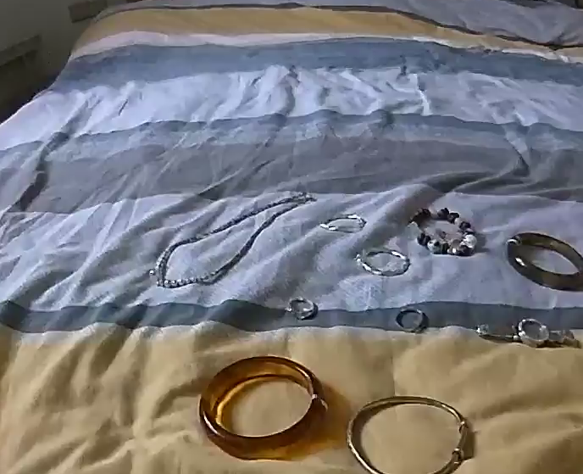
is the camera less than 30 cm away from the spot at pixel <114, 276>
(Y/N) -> N
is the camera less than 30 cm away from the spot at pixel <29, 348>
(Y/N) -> N
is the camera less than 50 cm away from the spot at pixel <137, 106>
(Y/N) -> N
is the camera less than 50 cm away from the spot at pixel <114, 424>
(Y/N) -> Y
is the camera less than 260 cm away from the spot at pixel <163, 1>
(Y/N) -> Y
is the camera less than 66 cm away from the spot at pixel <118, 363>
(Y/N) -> Y
